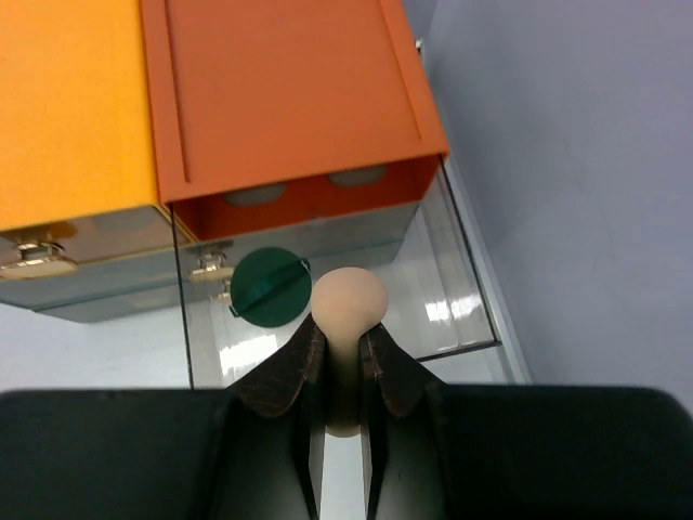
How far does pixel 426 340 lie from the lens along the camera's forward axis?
439 mm

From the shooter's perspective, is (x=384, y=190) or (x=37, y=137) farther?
(x=384, y=190)

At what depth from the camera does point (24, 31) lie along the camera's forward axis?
0.829 ft

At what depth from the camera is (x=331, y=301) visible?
12.1 cm

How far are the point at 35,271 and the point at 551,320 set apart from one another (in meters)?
0.42

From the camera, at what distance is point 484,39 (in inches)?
16.46

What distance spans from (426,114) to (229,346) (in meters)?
0.28

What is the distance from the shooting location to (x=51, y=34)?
0.25 metres

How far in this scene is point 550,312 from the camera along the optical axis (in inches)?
16.19

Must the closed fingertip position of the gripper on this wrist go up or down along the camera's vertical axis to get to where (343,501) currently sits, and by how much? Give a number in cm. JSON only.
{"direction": "down", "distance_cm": 20.5}

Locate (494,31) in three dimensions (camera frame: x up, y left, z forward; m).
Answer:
(0.214, -0.143, 0.399)

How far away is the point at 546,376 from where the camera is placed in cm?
42.9

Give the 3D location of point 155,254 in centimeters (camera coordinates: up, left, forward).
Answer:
(0.3, 13.0, 29.4)

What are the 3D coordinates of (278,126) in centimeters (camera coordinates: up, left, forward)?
(7.5, 3.6, 24.1)

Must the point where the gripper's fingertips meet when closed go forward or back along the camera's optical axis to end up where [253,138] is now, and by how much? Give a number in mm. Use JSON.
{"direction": "forward", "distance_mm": 89}

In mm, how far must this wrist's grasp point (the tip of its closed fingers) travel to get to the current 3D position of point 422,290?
317

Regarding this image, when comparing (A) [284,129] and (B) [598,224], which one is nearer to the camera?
(A) [284,129]

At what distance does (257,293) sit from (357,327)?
158 mm

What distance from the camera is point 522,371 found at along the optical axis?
440 mm

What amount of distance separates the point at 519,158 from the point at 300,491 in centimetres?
40.1

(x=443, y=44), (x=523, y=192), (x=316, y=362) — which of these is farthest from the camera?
(x=443, y=44)

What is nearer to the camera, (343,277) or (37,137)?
(343,277)

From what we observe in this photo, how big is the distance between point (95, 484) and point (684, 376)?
0.35m

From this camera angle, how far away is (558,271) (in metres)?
0.39

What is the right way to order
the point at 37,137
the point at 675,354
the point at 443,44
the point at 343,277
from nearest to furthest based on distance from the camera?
the point at 343,277 < the point at 37,137 < the point at 675,354 < the point at 443,44

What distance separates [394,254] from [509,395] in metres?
0.40

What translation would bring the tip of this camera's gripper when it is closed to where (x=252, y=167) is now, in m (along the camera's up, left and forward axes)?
(0.070, 0.049, 0.084)
